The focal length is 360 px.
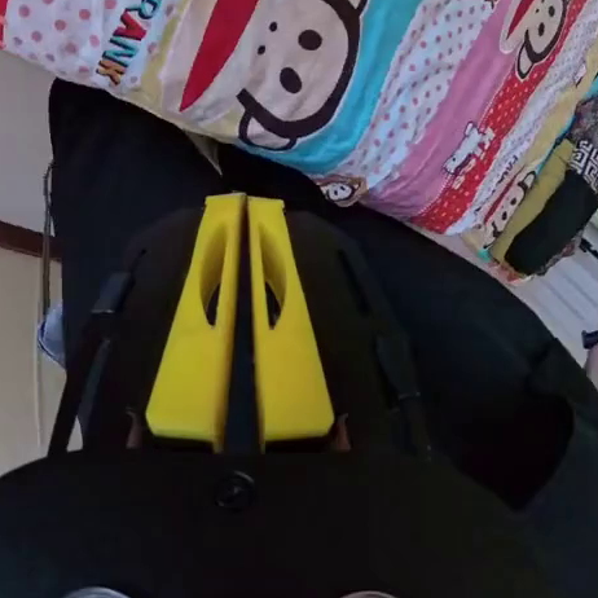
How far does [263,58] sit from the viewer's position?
0.224 meters

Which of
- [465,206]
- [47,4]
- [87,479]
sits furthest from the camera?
[465,206]

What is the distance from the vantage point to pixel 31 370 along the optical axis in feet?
2.037

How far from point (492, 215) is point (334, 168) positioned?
1.408 feet

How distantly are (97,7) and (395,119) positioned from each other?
0.937ft

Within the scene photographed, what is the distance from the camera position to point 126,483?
0.173 feet

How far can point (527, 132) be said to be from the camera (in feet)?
1.640

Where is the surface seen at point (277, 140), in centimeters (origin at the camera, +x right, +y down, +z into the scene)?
(-1.6, -13.3, 28.9)

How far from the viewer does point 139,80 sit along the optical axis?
0.205 meters

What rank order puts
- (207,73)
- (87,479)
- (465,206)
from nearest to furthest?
(87,479) → (207,73) → (465,206)

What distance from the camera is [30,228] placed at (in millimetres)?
791

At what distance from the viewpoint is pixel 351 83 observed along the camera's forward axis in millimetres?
273

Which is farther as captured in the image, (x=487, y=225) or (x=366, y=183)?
(x=487, y=225)

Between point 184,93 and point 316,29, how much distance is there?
0.113 m

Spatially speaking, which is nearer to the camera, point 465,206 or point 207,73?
point 207,73

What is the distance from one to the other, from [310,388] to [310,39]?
25.9 cm

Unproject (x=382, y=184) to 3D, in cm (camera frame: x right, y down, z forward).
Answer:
(9.4, -12.2, 38.6)

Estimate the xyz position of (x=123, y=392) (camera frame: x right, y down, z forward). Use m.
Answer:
(-0.034, 0.020, 0.068)

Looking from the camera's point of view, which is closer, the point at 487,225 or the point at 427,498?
the point at 427,498

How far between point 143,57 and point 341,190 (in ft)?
0.820

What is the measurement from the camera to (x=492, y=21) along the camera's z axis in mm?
305

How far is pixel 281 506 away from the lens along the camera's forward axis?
5.4cm

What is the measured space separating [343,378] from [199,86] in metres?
0.235
